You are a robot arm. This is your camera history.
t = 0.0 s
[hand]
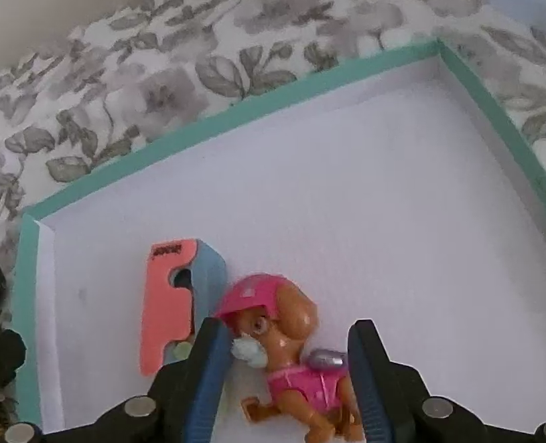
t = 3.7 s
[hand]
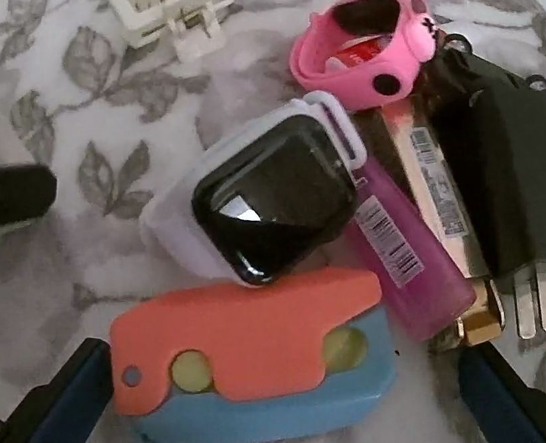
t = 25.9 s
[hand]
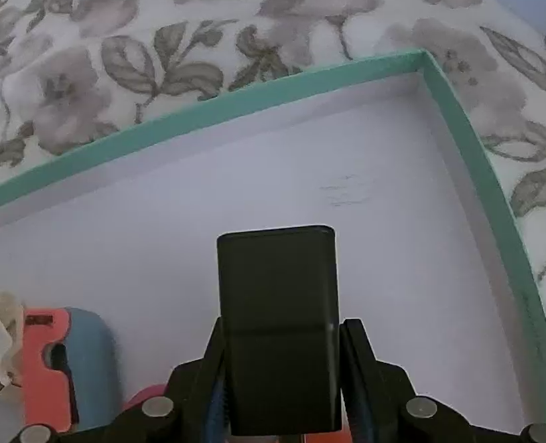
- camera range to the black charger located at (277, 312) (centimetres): 9.4
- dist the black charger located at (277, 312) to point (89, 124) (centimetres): 16.9
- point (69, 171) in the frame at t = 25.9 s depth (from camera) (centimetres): 17.1
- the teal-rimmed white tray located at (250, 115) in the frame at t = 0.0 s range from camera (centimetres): 23.3
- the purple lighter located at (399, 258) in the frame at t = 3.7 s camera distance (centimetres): 9.4
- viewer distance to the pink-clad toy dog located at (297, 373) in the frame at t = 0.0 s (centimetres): 15.6
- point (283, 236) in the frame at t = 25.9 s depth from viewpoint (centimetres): 9.9
